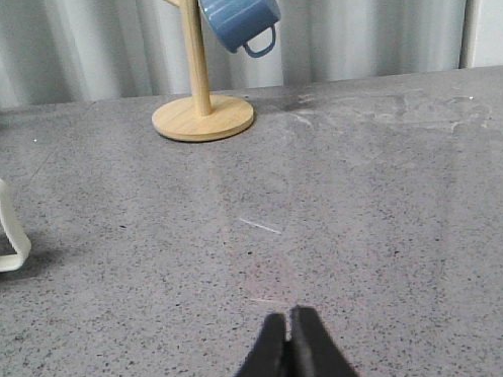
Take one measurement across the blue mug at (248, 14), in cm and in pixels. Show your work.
Actual size ~ 7.9 cm
Endpoints: (214, 33), (275, 0)
Size in the image = sqrt((275 - 214)**2 + (33 - 0)**2) = 69 px
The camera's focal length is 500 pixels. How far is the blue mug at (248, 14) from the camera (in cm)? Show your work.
Depth = focal length * actual size / size in the image = 500 * 7.9 / 69 = 57.2 cm
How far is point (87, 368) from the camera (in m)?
0.304
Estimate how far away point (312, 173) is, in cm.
49.9
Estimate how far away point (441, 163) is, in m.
0.499
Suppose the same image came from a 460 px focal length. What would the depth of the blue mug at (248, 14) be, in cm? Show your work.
Depth = focal length * actual size / size in the image = 460 * 7.9 / 69 = 52.7 cm
